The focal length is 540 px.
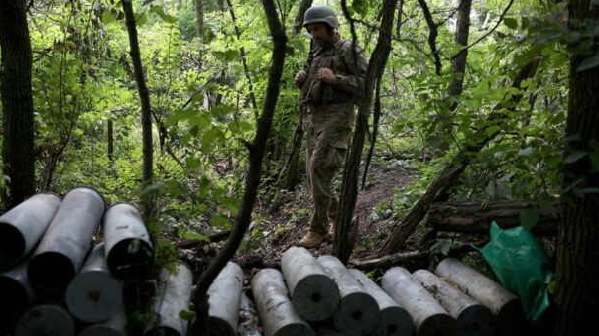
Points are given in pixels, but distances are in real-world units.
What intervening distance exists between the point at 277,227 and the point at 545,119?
4.76 m

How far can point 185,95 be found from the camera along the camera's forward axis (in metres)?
9.32

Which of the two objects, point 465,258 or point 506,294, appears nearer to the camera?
point 506,294

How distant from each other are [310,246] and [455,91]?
2877 mm

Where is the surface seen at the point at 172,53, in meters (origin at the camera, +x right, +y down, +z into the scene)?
(-2.01, -1.81, 8.47)

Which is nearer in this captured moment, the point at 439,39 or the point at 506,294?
the point at 506,294

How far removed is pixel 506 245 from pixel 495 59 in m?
1.47

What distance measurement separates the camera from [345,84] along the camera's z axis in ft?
19.2

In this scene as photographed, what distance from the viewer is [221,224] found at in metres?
3.22

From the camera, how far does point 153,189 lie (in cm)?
265

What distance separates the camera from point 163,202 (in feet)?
21.7

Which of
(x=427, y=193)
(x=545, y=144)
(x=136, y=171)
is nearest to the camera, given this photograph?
(x=545, y=144)

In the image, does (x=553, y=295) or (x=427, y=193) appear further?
(x=427, y=193)

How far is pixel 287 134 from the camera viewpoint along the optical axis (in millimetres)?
10493

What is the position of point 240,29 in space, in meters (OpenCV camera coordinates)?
(-0.96, -2.25, 8.73)

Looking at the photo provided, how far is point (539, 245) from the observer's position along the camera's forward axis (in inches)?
151

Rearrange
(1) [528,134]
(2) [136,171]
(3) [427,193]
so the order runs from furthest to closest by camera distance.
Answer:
(2) [136,171] > (3) [427,193] > (1) [528,134]

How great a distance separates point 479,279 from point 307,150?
305 centimetres

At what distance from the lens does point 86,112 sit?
642cm

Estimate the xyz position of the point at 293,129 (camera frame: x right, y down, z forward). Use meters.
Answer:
(-0.13, -0.75, 10.52)

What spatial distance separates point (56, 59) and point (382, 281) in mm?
4189

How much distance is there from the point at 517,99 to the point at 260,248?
11.5 ft

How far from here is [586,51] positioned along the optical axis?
250 cm
